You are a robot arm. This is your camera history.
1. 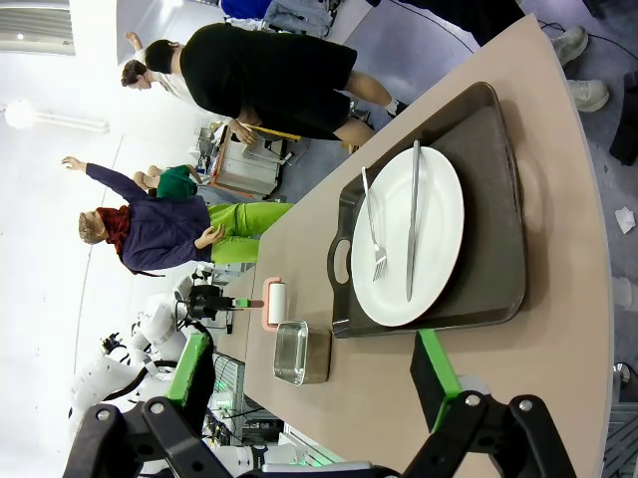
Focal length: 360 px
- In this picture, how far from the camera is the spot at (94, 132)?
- 14.6 ft
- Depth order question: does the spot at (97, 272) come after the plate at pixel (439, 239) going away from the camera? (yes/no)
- Yes
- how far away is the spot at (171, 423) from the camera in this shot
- 0.3 ft
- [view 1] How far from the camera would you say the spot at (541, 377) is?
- 0.9 ft
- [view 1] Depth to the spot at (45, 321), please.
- 11.9 ft
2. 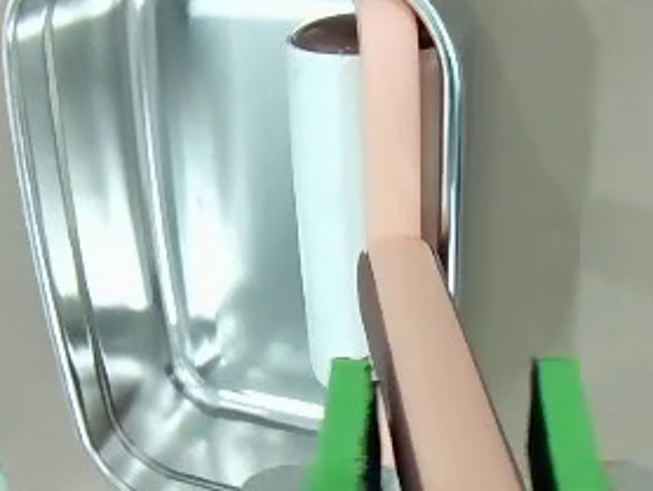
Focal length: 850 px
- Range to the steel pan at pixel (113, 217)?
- 0.9 ft
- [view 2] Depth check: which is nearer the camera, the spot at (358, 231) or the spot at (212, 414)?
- The spot at (358, 231)
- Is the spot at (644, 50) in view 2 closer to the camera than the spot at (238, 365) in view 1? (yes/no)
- Yes
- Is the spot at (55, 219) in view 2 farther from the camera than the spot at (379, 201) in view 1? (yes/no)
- No
